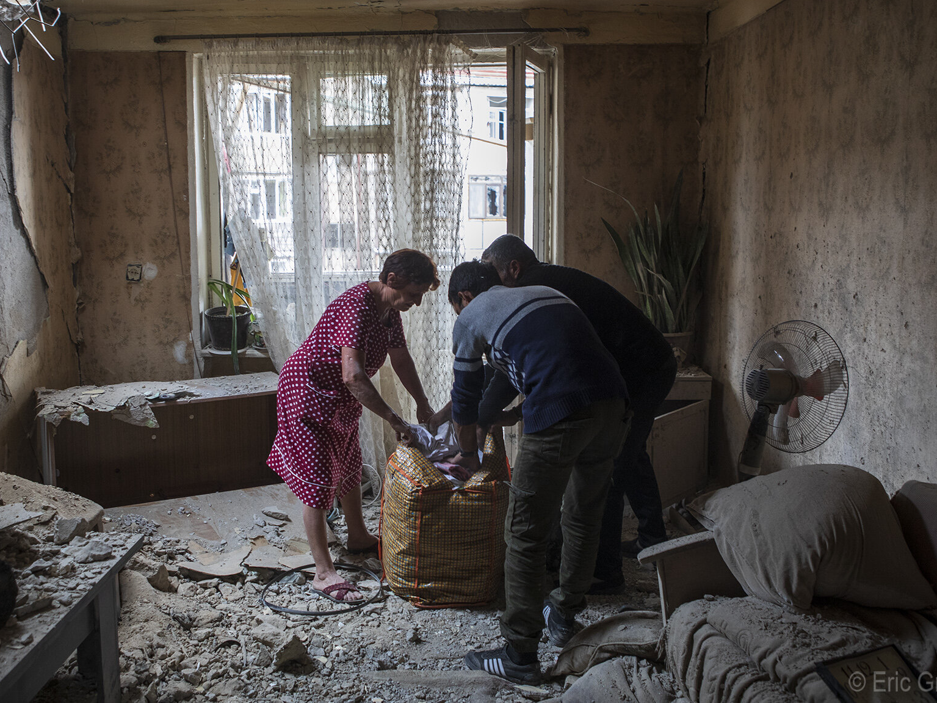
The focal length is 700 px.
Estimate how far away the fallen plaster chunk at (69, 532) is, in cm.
213.7
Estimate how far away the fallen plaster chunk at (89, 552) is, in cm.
203.5
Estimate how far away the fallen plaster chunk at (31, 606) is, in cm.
173.7
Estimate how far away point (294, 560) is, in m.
3.057
